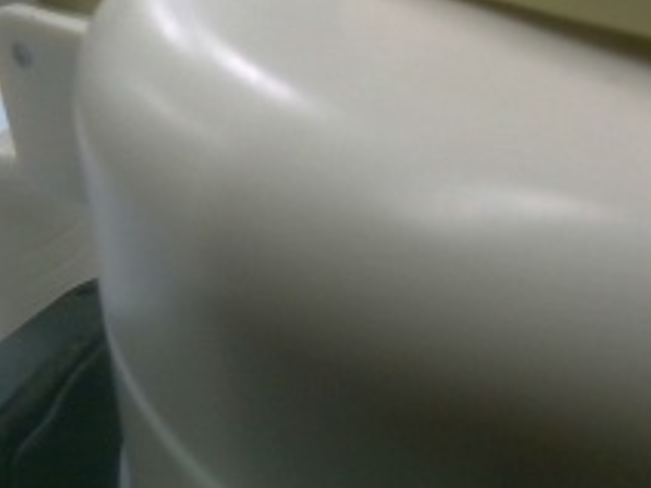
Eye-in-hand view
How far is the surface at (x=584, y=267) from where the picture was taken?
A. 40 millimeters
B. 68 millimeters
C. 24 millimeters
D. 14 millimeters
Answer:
A
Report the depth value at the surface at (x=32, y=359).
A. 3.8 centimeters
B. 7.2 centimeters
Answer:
B
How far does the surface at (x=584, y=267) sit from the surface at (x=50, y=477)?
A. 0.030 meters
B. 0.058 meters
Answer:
B
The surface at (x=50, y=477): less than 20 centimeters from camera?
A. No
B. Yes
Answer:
B
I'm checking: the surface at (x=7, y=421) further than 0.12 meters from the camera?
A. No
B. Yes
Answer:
A
